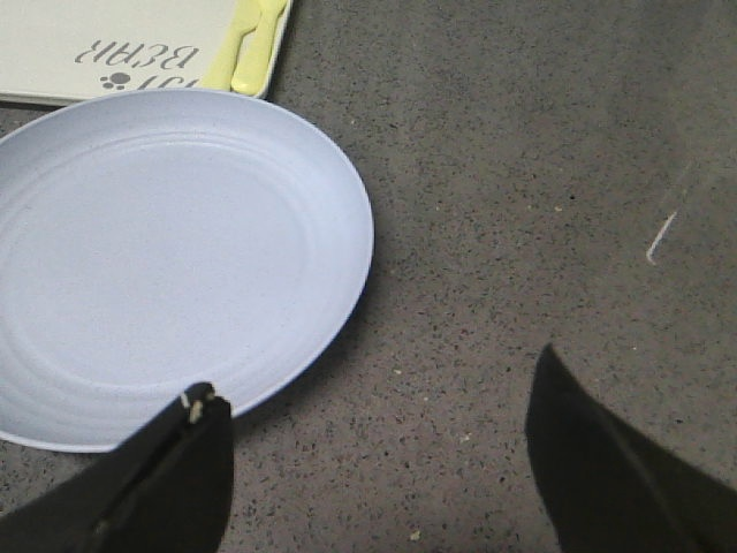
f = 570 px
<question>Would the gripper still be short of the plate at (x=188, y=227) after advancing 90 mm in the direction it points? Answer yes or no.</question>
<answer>yes</answer>
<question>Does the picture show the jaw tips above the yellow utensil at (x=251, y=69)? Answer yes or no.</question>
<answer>No.</answer>
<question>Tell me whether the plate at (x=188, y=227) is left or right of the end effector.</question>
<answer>The plate at (x=188, y=227) lies to the gripper's left.</answer>
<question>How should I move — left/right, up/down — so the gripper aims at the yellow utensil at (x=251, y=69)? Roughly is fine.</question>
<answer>The alignment correction needed for the yellow utensil at (x=251, y=69) in the gripper's own frame is 85 mm to the left and 58 mm up.</answer>
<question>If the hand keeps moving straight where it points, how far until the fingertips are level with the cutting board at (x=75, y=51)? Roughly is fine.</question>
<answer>The approach depth from the fingertips to the cutting board at (x=75, y=51) is about 343 mm.</answer>
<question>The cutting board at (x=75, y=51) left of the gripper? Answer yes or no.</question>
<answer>yes</answer>
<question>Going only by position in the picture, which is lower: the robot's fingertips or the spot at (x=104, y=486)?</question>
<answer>The spot at (x=104, y=486) is lower in the picture.</answer>
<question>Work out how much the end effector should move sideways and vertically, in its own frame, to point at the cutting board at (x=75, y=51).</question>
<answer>In the end effector's frame, pointing the fingers straight at the cutting board at (x=75, y=51) calls for a shift of 216 mm to the left and 69 mm up.</answer>
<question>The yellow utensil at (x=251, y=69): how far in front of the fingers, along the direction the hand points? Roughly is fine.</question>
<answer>In the gripper's forward direction, the gap from the tips to the yellow utensil at (x=251, y=69) measures 324 mm.</answer>
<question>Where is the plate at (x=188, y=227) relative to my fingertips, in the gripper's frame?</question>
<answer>In the end effector's own frame, reaching the plate at (x=188, y=227) takes a move of 104 mm to the left, 23 mm down and 209 mm forward.</answer>
